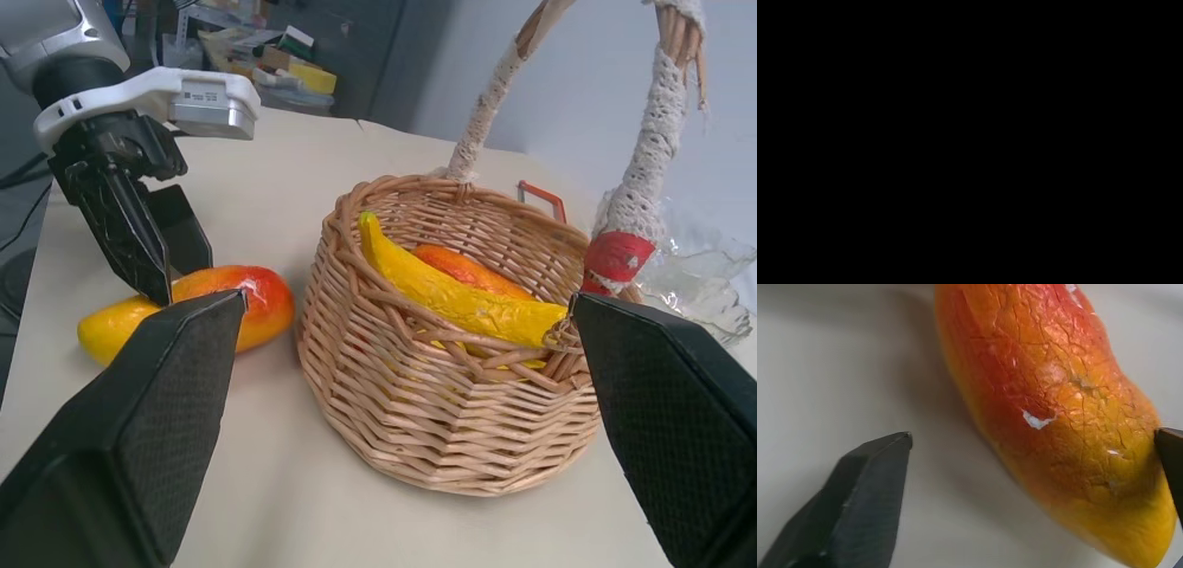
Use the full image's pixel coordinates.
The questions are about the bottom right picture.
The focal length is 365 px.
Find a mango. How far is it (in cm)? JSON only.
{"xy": [1052, 388], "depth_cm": 8.9}
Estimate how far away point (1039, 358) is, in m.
0.089
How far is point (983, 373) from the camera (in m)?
0.091
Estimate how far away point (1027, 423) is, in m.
0.089
